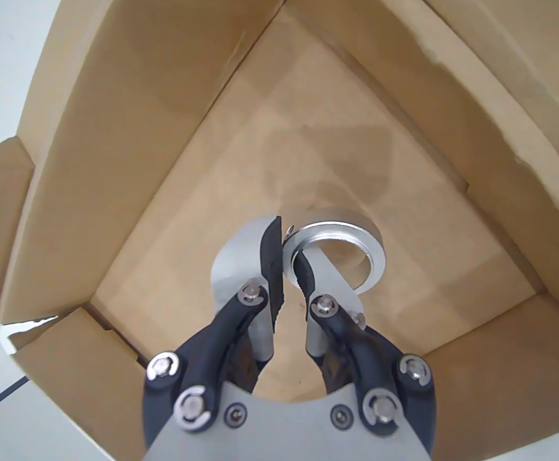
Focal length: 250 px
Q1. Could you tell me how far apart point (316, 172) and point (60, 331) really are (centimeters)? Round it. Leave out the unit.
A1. 25

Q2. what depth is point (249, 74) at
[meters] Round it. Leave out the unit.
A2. 0.14

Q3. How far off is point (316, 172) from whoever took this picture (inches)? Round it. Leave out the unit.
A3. 6

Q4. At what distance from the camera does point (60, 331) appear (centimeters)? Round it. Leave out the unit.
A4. 21

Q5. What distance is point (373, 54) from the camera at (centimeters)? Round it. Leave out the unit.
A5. 9

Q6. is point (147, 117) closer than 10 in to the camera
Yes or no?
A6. Yes

